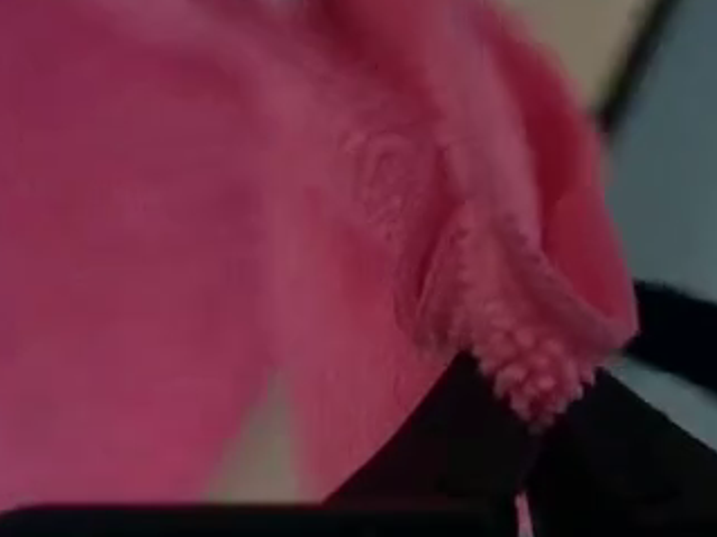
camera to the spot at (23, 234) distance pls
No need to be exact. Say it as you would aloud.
twenty centimetres
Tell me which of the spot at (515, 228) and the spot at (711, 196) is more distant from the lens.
the spot at (711, 196)
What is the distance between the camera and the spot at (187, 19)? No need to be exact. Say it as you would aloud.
twenty centimetres
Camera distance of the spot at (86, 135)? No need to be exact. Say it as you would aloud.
twenty centimetres
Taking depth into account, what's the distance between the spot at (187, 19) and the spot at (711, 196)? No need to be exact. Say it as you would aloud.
one hundred sixty centimetres
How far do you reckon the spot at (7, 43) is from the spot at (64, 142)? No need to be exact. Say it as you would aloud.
three centimetres
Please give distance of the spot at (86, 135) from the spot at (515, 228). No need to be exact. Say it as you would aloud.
fourteen centimetres
